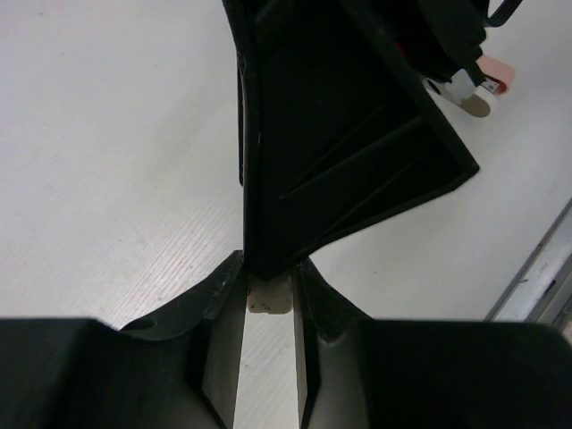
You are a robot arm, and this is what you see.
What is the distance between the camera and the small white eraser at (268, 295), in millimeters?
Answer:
144 millimeters
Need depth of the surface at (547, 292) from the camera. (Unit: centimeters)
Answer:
27.7 centimeters
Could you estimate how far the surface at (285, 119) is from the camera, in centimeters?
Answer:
9.0 centimeters
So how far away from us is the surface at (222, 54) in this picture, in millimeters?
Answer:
316 millimeters
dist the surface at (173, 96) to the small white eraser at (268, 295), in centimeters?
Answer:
23.7 centimeters
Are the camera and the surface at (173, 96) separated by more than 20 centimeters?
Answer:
yes
